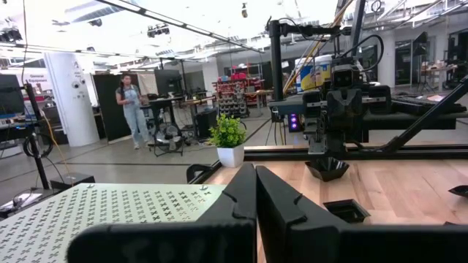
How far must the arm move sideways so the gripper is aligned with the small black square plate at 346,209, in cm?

17.7 cm right

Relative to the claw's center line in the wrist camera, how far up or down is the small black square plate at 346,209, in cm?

20.1 cm down

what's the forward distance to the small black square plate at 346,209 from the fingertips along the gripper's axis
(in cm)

Roughly 23.6 cm

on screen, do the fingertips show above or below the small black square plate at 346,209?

Above

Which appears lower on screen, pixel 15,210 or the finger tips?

Pixel 15,210

